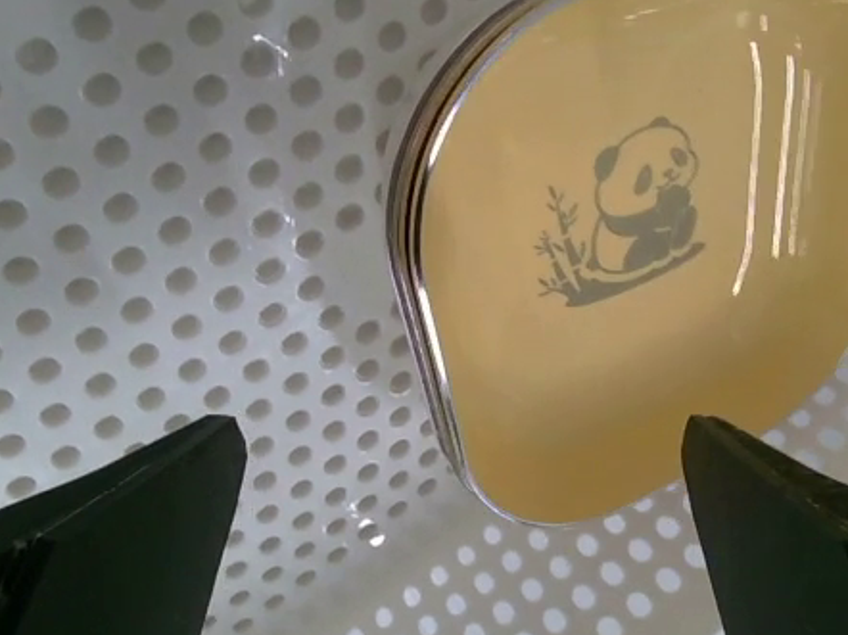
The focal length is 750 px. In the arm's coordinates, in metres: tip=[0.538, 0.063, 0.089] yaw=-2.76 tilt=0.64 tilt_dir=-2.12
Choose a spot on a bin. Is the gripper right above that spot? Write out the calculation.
Bin: at (102, 223)
Where the gripper would land: (339, 304)
Error right in the picture ≈ -0.050 m
Error up in the picture ≈ 0.033 m
Picture right, in the arm's axes = (cos(yaw), sin(yaw)) = (cos(-2.76), sin(-2.76)) = (-0.928, -0.372)
Picture up, in the arm's axes = (-sin(yaw), cos(yaw)) = (0.372, -0.928)
Move = error right * picture right + error up * picture up = -0.050 * (-0.928, -0.372) + 0.033 * (0.372, -0.928) = (0.059, -0.012) m
New position = tip + move = (0.538, 0.063) + (0.059, -0.012) = (0.597, 0.051) m
Distance to move = sqrt(0.059^2 + (-0.012)^2) = 0.060 m
Lined up (within 0.02 m)? 0.060 >= 0.02, so no
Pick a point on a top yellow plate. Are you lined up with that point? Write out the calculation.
Top yellow plate: at (668, 233)
Where the gripper would land: (339, 304)
Error right in the picture ≈ 0.090 m
Error up in the picture ≈ 0.010 m
Picture right, in the arm's axes = (cos(yaw), sin(yaw)) = (cos(-2.76), sin(-2.76)) = (-0.928, -0.372)
Picture up, in the arm's axes = (-sin(yaw), cos(yaw)) = (0.372, -0.928)
Move = error right * picture right + error up * picture up = 0.090 * (-0.928, -0.372) + 0.010 * (0.372, -0.928) = (-0.080, -0.043) m
New position = tip + move = (0.538, 0.063) + (-0.080, -0.043) = (0.458, 0.020) m
Distance to move = sqrt((-0.080)^2 + (-0.043)^2) = 0.091 m
Lined up (within 0.02 m)? 0.091 >= 0.02, so no
